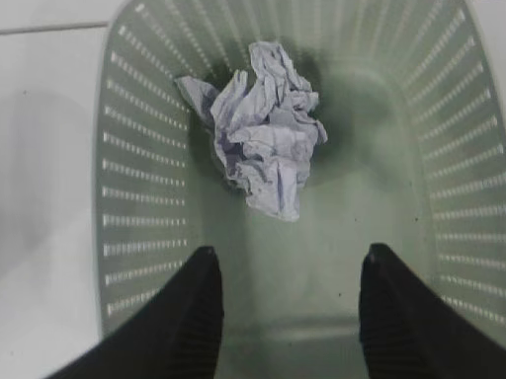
How much does the wrist need to advance for the fingertips to be even with the paper @ (263, 142) (millimeters)? Answer in a sentence. Counting only the direction the gripper points, the paper @ (263, 142) is ahead of the jaw tips by 97 mm.
Find the left/right offset of the paper @ (263, 142) relative to the tips of the gripper. In millimeters, please. Answer in a sentence. In the left-right direction, the paper @ (263, 142) is displaced from the claw by 9 mm left.
